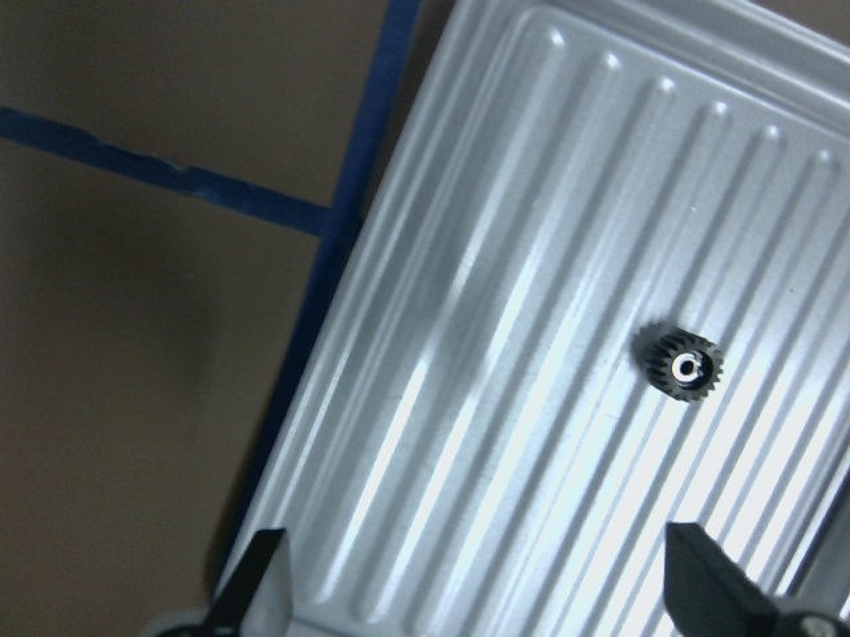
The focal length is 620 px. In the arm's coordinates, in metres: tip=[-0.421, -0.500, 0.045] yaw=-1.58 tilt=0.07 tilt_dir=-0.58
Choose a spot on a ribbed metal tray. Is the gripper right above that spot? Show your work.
Ribbed metal tray: pixel (612, 169)
Where the gripper would land: (457, 481)
Offset right in the picture: about 0.052 m
Offset up in the picture: about 0.102 m
Picture right, in the arm's axes = (cos(yaw), sin(yaw)) = (cos(-1.58), sin(-1.58)) = (-0.009, -1.000)
Picture up, in the arm's axes = (-sin(yaw), cos(yaw)) = (1.000, -0.009)
Move = offset right * picture right + offset up * picture up = 0.052 * (-0.009, -1.000) + 0.102 * (1.000, -0.009) = (0.102, -0.053) m
Goal = tip + move = (-0.421, -0.500) + (0.102, -0.053) = (-0.319, -0.553) m
Length of the move = sqrt(0.102^2 + (-0.053)^2) = 0.115 m
Lined up (within 0.02 m)? 0.115 >= 0.02, so no
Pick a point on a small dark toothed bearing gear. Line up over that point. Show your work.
Small dark toothed bearing gear: pixel (683, 364)
Where the gripper would land: (457, 481)
Offset right in the picture: about 0.073 m
Offset up in the picture: about 0.040 m
Picture right, in the arm's axes = (cos(yaw), sin(yaw)) = (cos(-1.58), sin(-1.58)) = (-0.009, -1.000)
Picture up, in the arm's axes = (-sin(yaw), cos(yaw)) = (1.000, -0.009)
Move = offset right * picture right + offset up * picture up = 0.073 * (-0.009, -1.000) + 0.040 * (1.000, -0.009) = (0.039, -0.073) m
Goal = tip + move = (-0.421, -0.500) + (0.039, -0.073) = (-0.382, -0.573) m
Length of the move = sqrt(0.039^2 + (-0.073)^2) = 0.083 m
Lined up to begin with (within 0.02 m)? 0.083 >= 0.02, so no
